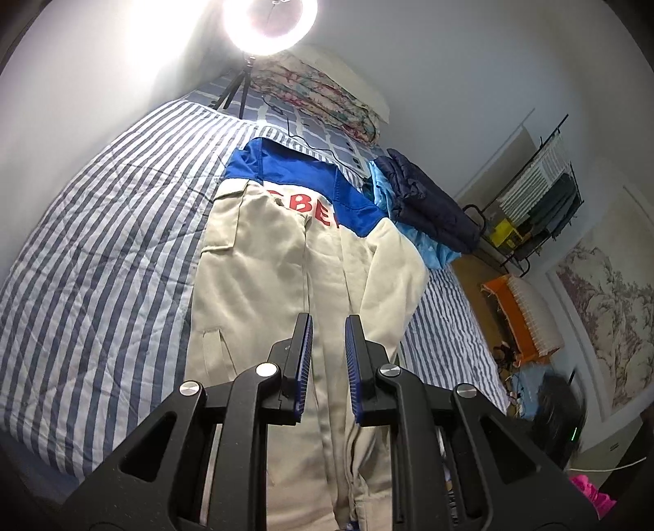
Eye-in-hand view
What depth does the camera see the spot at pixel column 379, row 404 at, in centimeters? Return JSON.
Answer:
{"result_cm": 6.6}
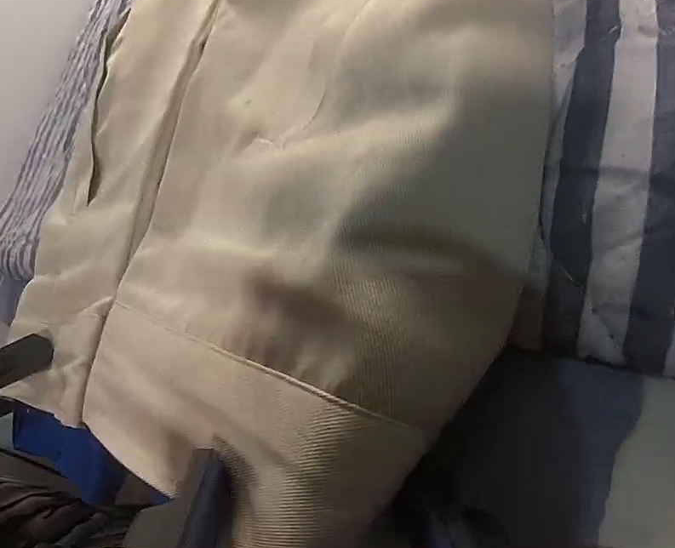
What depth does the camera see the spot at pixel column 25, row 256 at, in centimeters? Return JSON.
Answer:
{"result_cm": 35.2}
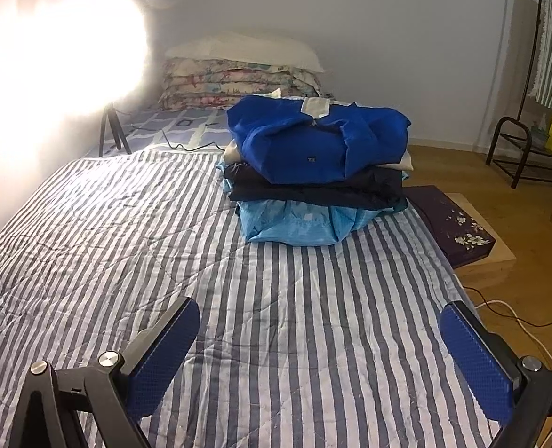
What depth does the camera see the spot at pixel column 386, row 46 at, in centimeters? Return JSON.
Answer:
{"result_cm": 136.5}
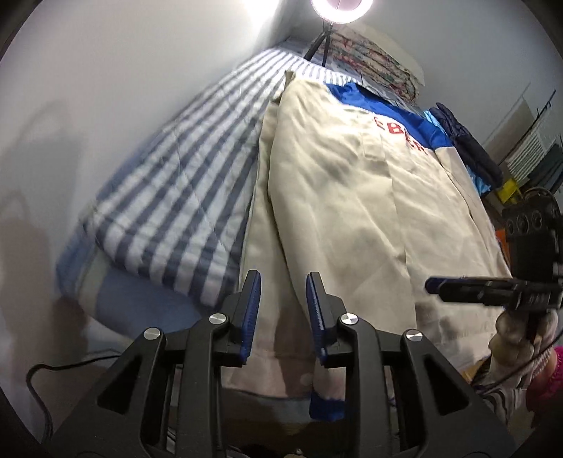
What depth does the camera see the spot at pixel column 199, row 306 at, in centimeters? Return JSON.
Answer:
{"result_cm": 14.9}
